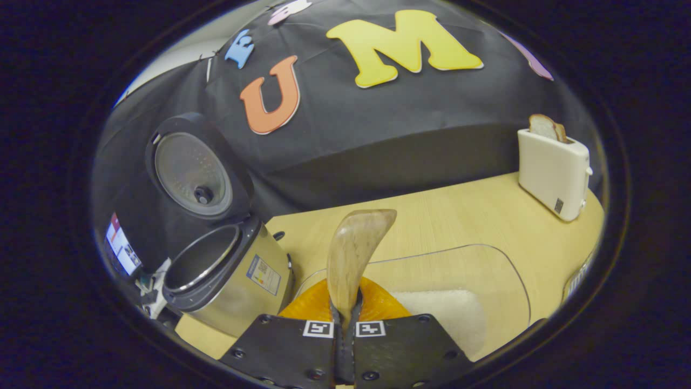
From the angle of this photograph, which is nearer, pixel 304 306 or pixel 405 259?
pixel 304 306

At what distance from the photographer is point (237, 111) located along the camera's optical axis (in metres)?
0.562

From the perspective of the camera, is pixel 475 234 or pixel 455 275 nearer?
pixel 455 275

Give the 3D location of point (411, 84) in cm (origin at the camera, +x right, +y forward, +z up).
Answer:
(17.2, 30.8, 35.2)

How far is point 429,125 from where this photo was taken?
361mm

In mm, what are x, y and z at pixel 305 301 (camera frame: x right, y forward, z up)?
(-23, 96, -64)

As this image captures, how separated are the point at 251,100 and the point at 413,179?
69.8cm

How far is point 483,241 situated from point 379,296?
27.2 centimetres

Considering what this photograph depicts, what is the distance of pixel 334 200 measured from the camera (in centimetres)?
65.5

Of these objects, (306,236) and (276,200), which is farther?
(276,200)

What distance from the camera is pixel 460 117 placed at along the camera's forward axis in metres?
0.308

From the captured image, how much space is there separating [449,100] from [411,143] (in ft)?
0.587

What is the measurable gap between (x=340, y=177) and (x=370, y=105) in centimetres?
28.0

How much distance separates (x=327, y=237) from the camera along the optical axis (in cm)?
44.4

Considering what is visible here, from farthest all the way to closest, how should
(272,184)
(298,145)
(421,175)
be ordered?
(272,184)
(298,145)
(421,175)

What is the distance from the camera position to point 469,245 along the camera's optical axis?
25.2cm

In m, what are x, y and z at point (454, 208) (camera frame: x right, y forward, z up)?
(0.267, 0.363, 0.005)

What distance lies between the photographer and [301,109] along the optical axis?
18.49 inches

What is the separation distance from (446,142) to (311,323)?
1.620ft

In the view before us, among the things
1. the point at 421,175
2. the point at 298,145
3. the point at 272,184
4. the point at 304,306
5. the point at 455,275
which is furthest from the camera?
the point at 272,184

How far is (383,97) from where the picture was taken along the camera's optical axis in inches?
14.27

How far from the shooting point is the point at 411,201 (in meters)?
0.469

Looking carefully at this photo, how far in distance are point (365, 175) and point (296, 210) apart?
0.373m
